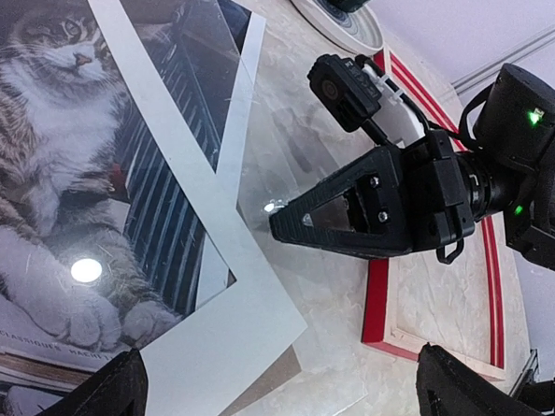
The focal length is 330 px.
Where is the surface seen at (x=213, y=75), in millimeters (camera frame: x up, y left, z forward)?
(96, 46, 222)

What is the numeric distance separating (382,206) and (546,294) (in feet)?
2.453

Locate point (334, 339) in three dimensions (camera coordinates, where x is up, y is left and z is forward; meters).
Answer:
(-0.091, -0.039, 0.213)

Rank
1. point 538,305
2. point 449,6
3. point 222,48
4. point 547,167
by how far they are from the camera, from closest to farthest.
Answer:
point 547,167 → point 222,48 → point 449,6 → point 538,305

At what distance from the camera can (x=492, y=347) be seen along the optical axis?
0.388m

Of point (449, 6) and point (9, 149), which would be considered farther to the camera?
point (449, 6)

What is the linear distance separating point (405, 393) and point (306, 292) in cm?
14.5

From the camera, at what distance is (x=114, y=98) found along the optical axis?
169 mm

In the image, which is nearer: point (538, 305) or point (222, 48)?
point (222, 48)

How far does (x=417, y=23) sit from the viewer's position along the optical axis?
0.584 m

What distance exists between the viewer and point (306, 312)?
20.5 centimetres

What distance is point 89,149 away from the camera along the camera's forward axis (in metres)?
0.151

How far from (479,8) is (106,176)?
77.6 cm

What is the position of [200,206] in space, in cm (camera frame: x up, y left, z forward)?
(0.1, 4.3, 18.1)

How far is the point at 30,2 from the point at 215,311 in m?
0.233

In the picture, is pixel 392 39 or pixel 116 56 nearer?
pixel 116 56

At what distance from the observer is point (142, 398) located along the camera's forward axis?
0.294 ft

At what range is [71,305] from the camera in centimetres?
12.2

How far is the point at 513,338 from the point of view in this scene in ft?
1.563

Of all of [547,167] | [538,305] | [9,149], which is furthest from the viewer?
[538,305]

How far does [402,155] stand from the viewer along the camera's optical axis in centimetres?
19.1

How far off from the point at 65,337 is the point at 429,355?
0.142 metres

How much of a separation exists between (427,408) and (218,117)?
19.8 cm
